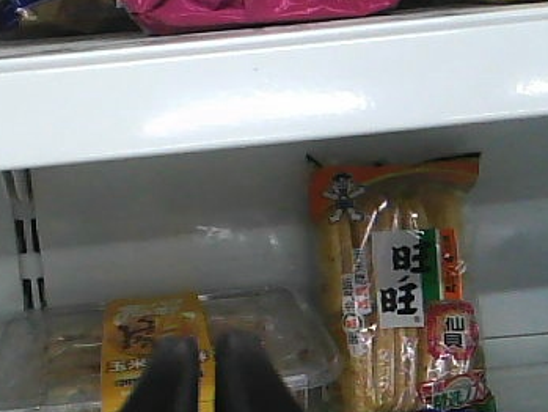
Relative to the camera, the surface at (135, 409) sits at a depth of 0.09 meters.
From the lens, the surface at (107, 335) is about 0.53 meters away.
Measured point to point, the surface at (189, 277) and the surface at (501, 258) are 0.26 meters apart.
Seen from the camera, the surface at (501, 258) lies at a depth of 0.66 meters.
The z-distance from the camera to the surface at (189, 277) is 0.62 meters.
Ranking the surface at (369, 346) and the surface at (292, 376) by depth, the farther comes out as the surface at (369, 346).
Straight-line distance, the surface at (132, 194) to the surface at (292, 376): 0.20 meters.
distance from the surface at (369, 346) to the surface at (107, 335) is roughly 0.19 meters
